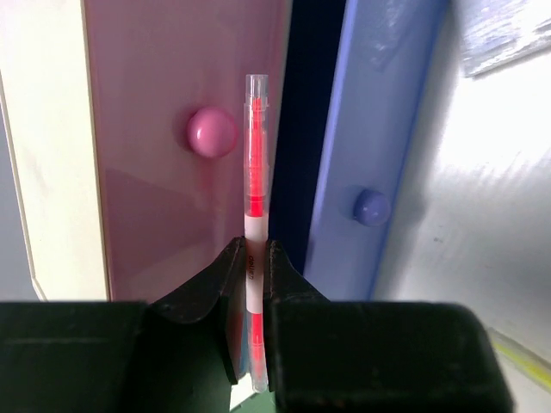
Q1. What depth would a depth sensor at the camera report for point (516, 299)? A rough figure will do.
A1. The camera is separated from point (516, 299) by 17 centimeters.

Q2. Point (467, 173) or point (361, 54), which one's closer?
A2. Comparing how far point (361, 54) and point (467, 173) are from the camera, the nearer is point (361, 54).

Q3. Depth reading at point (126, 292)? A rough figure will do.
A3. Point (126, 292) appears at a camera distance of 13 centimeters.

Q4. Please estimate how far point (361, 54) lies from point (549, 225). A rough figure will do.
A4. Straight-line distance, point (361, 54) to point (549, 225): 12 centimeters.

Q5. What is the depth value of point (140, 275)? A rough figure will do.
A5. As far as I can tell, point (140, 275) is 13 centimeters from the camera.

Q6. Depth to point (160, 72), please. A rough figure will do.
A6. The camera sees point (160, 72) at a depth of 11 centimeters.

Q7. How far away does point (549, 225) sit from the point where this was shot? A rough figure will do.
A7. The depth of point (549, 225) is 15 centimeters.

